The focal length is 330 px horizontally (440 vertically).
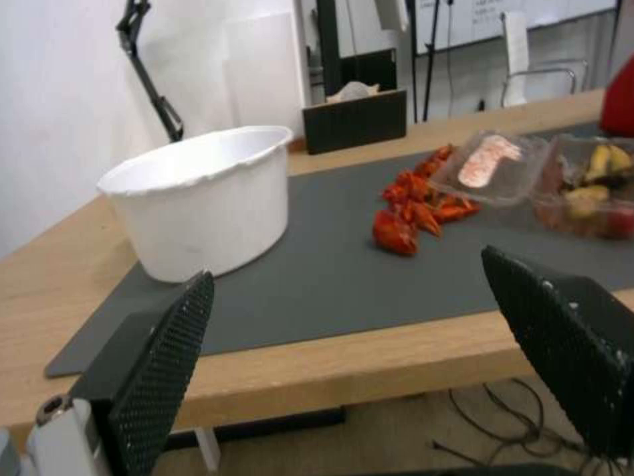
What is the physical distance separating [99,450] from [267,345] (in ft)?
0.657

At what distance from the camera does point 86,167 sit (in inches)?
34.41

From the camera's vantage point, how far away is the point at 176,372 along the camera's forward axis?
0.308 ft

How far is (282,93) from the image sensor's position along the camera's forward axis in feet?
2.550

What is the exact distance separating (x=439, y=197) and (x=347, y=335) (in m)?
0.210

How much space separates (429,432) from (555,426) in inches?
17.48

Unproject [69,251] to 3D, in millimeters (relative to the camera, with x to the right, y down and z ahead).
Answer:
(-398, 16, 521)

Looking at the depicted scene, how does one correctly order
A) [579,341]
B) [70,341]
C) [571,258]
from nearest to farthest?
[579,341] < [571,258] < [70,341]

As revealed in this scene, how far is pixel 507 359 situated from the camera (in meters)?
0.220

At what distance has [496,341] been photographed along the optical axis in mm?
224

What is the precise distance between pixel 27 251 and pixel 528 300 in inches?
28.14

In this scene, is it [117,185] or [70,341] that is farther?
[117,185]

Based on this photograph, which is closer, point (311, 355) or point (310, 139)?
point (311, 355)

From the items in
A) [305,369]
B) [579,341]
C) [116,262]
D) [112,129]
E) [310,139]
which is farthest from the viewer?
[112,129]

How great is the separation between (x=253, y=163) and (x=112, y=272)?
0.250 meters

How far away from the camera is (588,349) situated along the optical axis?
0.232ft

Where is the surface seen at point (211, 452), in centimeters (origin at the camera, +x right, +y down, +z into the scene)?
(-40.3, 61.5, 123.9)

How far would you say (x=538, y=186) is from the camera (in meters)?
0.341

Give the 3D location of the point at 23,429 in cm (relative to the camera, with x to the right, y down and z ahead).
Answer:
(-22.2, 10.9, 24.5)

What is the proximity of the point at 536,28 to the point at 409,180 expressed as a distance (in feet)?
8.711

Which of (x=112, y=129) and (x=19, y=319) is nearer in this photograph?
(x=19, y=319)

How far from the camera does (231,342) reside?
0.276m

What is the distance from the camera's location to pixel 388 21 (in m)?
1.428
